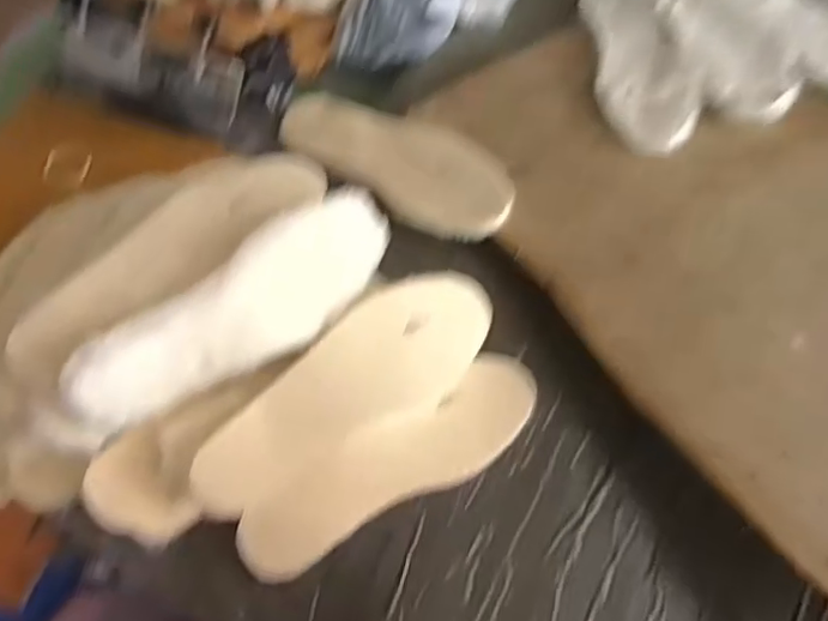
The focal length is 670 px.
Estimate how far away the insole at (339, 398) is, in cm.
55.5
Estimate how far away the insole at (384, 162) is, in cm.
70.4
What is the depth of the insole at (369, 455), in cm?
57.4
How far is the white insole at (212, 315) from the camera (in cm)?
52.8
